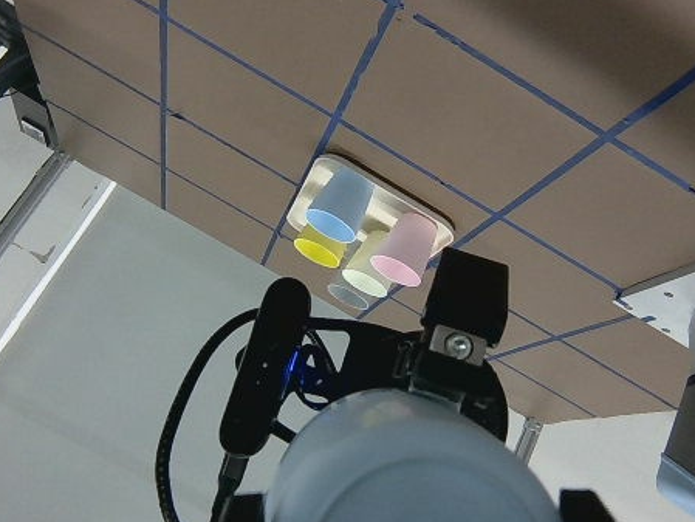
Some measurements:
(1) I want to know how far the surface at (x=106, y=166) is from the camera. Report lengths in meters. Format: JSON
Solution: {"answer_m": 1.453}
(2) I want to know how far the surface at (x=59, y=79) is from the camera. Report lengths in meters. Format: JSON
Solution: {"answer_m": 1.184}
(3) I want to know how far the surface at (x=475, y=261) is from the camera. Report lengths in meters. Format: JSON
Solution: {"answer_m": 0.264}
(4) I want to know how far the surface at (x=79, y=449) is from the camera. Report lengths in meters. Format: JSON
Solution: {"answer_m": 2.215}
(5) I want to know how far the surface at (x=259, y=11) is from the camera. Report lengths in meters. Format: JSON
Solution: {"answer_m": 0.773}
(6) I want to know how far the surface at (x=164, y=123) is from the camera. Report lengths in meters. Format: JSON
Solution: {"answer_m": 1.138}
